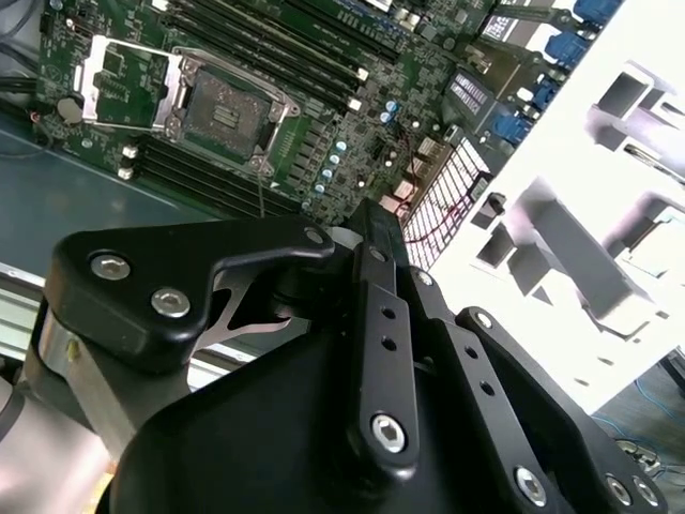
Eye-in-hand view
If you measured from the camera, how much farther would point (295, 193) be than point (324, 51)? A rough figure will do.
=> 6cm.
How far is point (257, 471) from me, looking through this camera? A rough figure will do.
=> 6cm.
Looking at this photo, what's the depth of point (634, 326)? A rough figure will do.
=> 27cm.
